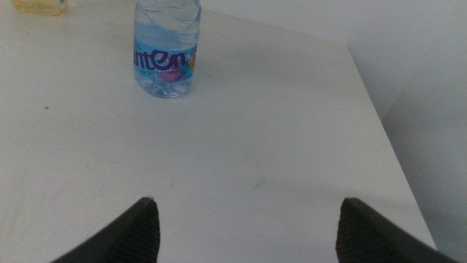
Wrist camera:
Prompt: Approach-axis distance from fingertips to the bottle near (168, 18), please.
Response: approx. 238 mm

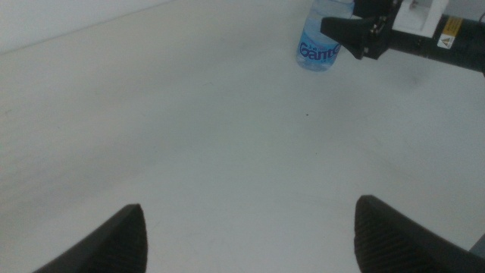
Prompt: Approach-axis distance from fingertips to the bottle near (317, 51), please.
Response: approx. 429 mm

